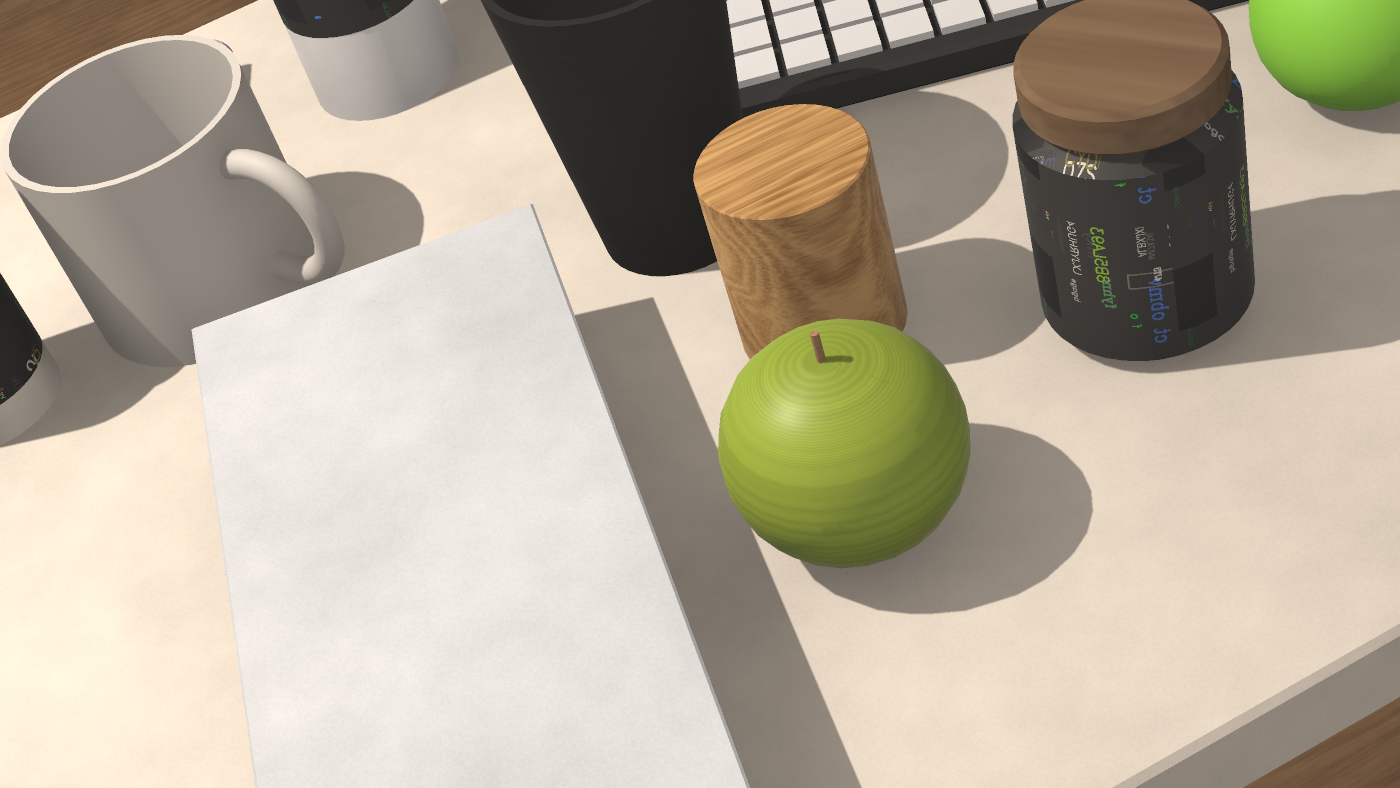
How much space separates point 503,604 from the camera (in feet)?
1.765

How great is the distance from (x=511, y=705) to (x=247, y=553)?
0.106 m

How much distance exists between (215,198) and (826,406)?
25.4cm

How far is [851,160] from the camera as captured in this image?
607 millimetres

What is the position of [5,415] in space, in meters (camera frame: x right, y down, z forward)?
(-0.241, 0.007, 0.712)

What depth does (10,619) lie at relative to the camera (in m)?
0.653

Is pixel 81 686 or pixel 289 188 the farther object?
pixel 289 188

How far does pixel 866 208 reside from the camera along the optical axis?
61.0 cm

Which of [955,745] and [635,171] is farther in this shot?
[635,171]

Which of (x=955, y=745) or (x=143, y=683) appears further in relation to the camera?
(x=143, y=683)

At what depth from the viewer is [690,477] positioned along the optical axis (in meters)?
0.626

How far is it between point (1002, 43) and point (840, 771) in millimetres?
303

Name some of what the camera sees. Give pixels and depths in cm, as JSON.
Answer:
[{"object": "jar", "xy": [1135, 176], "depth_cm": 56.0}]

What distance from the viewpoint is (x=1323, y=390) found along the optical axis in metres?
0.591

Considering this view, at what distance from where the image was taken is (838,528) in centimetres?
54.9

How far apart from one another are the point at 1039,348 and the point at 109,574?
0.303 meters

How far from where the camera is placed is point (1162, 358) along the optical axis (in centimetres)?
60.6

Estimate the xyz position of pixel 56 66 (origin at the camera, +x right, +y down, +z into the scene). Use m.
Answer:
(-0.715, -0.364, 2.280)
